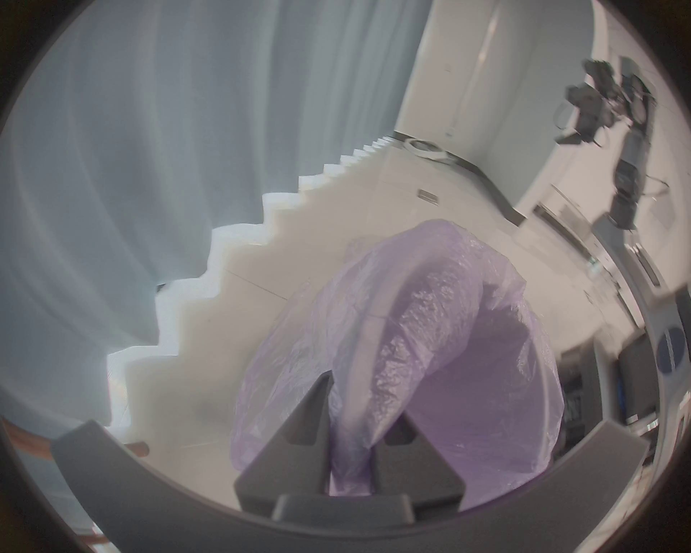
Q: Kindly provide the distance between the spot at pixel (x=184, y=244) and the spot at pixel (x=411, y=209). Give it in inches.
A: about 29.8 inches
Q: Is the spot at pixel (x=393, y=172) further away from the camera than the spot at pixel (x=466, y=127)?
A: no
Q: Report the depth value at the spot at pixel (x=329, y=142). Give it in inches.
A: about 26.4 inches
